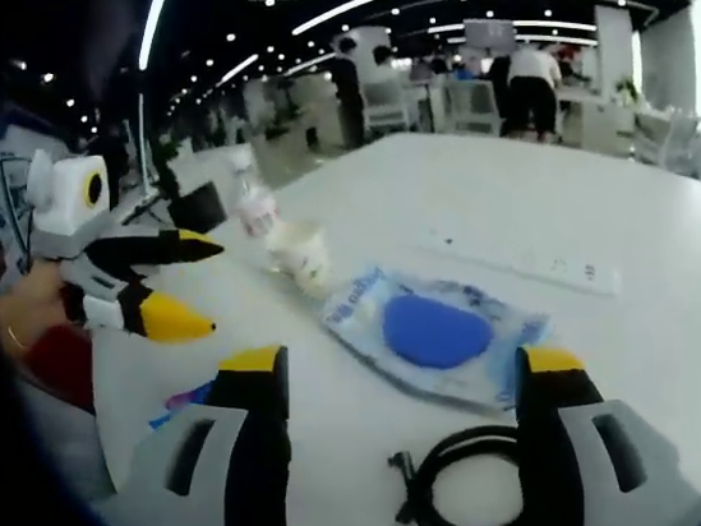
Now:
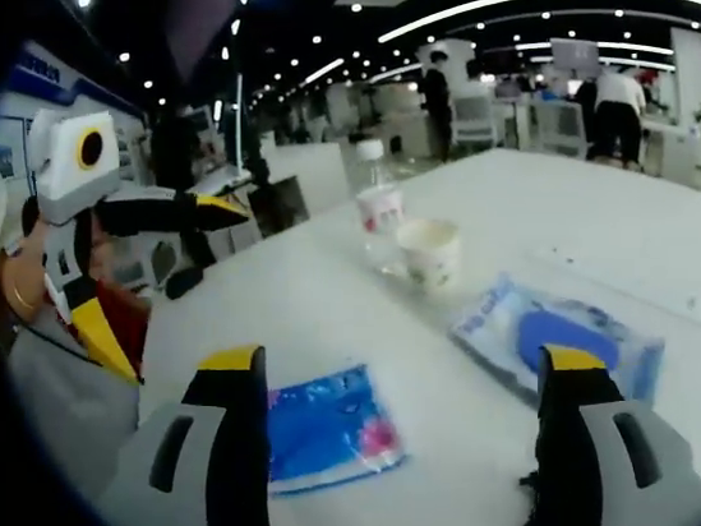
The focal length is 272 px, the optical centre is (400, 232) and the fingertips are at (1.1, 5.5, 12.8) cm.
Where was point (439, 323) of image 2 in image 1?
[312, 315]
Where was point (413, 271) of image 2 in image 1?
[283, 269]
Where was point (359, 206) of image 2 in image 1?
[239, 213]
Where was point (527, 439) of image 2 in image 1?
[393, 420]
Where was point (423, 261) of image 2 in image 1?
[289, 259]
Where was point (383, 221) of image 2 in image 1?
[258, 226]
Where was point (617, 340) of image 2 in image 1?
[493, 318]
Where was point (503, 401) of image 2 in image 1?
[370, 385]
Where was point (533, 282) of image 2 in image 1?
[404, 267]
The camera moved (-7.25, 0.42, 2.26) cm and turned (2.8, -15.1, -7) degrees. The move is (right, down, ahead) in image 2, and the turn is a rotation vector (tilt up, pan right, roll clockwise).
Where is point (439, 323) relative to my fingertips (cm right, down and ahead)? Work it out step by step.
Match in image 1: (312, 315)
Lens distortion: too large to triangulate
Depth by eye ~ 27.5 cm
Right of the camera ~ 4.2 cm
Down from the camera ~ 9.6 cm
From the fingertips = (right, down, depth) - fingertips = (4.2, 9.6, 27.5) - (1.1, 5.5, 12.8) = (3.1, 4.1, 14.7) cm
Between the fingers? no
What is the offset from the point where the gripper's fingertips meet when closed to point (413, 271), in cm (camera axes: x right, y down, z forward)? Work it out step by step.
Match in image 1: (283, 269)
Lens distortion: too large to triangulate
Depth by eye ~ 28.9 cm
Right of the camera = (x - centre x) * depth / focal length = (413 - 400) * 28.9 / 272 = 1.4 cm
Down from the camera = (y - centre y) * depth / focal length = (271 - 232) * 28.9 / 272 = 4.1 cm
From the fingertips = (right, down, depth) - fingertips = (1.4, 4.1, 28.9) - (1.1, 5.5, 12.8) = (0.3, -1.4, 16.1) cm
Between the fingers? no
